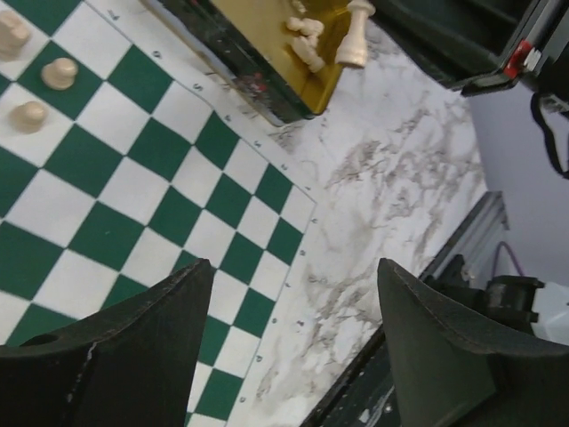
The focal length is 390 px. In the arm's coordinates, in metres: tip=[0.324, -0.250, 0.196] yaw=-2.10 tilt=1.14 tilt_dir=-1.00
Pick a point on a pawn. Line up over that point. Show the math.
Pawn: at (60, 70)
Spot straight below the gripper: (128, 257)
Offset right in the image ≈ -0.052 m
Offset up in the image ≈ 0.111 m
Image right, in the arm's axes = (cos(yaw), sin(yaw)) = (cos(-2.10), sin(-2.10)) = (-0.505, -0.863)
Image up, in the arm's axes = (-sin(yaw), cos(yaw)) = (0.863, -0.505)
Move = offset right · image right + offset up · image up = -0.052 · (-0.505, -0.863) + 0.111 · (0.863, -0.505) = (0.122, -0.011) m
Target = tip + move = (0.324, -0.250) + (0.122, -0.011) = (0.446, -0.261) m
Length of the move = √(0.122² + (-0.011)²) = 0.122 m
Lined up before moving (within 0.02 m)? 0.122 ≥ 0.02, so no
